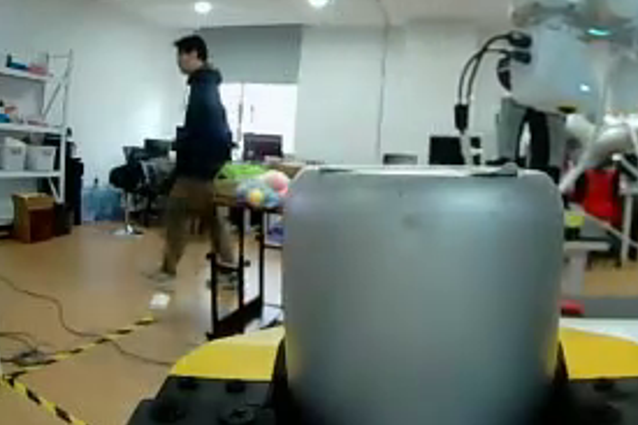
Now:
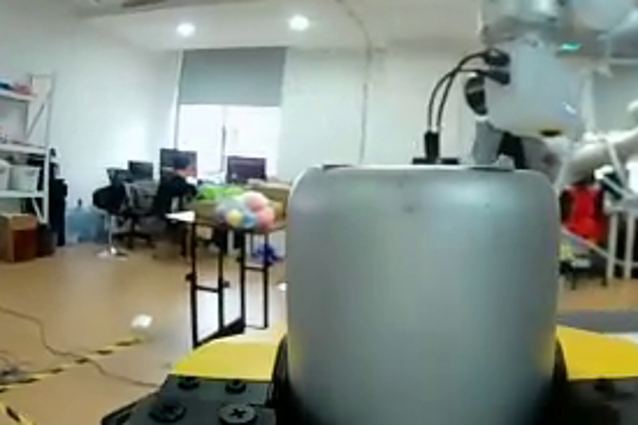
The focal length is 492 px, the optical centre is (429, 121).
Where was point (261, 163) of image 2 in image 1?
[277, 140]
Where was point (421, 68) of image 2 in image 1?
[440, 46]
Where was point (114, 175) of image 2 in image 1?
[131, 153]
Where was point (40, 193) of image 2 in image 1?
[57, 173]
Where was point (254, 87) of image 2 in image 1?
[271, 64]
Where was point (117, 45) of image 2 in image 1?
[133, 24]
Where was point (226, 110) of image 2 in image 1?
[243, 87]
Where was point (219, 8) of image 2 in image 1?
out of view
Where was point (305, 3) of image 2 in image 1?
out of view
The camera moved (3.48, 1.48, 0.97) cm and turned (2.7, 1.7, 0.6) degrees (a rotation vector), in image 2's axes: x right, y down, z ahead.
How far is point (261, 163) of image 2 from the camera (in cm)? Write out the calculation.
In image 1: (277, 140)
Lens distortion: too large to triangulate
Estimated depth ≈ 501.1 cm
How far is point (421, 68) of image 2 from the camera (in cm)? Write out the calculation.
In image 1: (440, 46)
Lens distortion: small
Corrected for the turn = (440, 46) rotated by (-2.7, -1.7, -0.6) degrees = (425, 70)
Shift in x = 425 − 421 = 4 px, too small to triangulate
Estimated depth ≈ 507.2 cm
